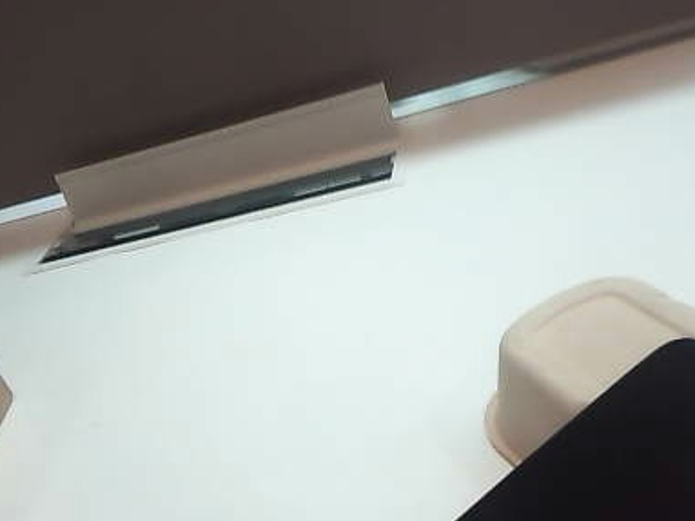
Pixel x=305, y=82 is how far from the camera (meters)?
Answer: 0.815 meters.
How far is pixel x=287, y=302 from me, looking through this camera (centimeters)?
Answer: 60.2 centimeters.
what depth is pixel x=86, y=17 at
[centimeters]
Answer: 79.6 centimeters.
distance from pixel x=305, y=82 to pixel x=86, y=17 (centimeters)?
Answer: 22.2 centimeters.
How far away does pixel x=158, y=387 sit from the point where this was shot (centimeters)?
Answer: 55.8 centimeters.
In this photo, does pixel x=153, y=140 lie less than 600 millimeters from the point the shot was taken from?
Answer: Nope.
